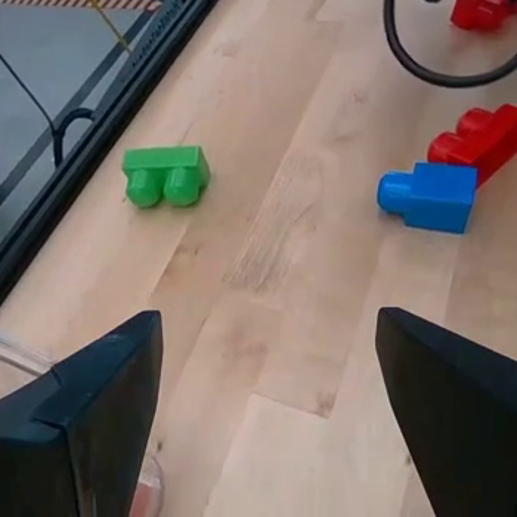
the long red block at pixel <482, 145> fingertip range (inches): 11.0
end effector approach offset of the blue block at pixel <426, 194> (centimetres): 20.4
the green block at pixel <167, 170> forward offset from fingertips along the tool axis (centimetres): 27.5
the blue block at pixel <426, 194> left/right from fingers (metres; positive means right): +0.117
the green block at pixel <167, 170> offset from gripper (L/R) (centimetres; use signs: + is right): -5.6
